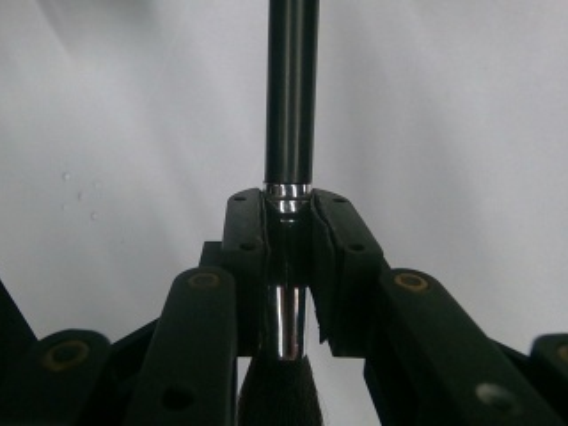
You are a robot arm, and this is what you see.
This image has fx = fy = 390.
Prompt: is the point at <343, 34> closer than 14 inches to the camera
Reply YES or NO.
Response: YES

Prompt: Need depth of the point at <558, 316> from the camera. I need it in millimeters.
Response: 205

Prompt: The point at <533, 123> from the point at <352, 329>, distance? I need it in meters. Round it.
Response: 0.17

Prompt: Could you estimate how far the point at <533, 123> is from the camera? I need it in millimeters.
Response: 191

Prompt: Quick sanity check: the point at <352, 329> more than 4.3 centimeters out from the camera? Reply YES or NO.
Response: YES

